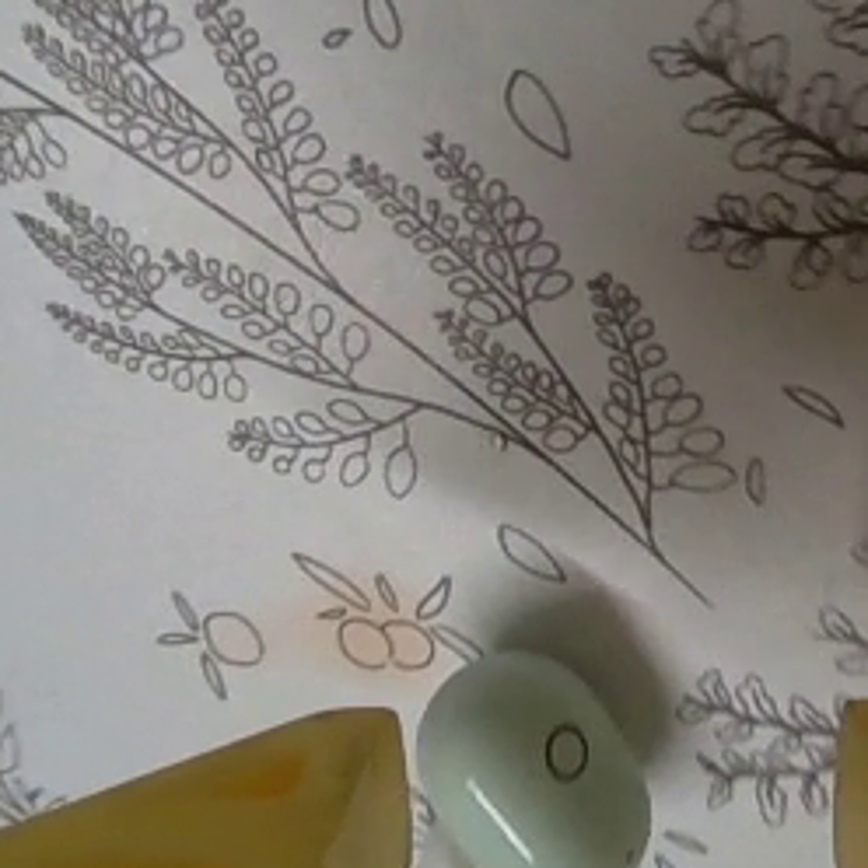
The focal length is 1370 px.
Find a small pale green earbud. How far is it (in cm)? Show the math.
Pixel: (537, 789)
Endpoints: (445, 842), (617, 728)
Apparent size = sqrt((617 - 445)**2 + (842 - 728)**2) = 206 px
True size ~ 1.6 cm
Depth = focal length * true size / apparent size = 1370 * 1.6 / 206 = 10.6 cm
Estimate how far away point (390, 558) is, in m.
0.12
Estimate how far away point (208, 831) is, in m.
0.07
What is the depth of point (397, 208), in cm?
10.3
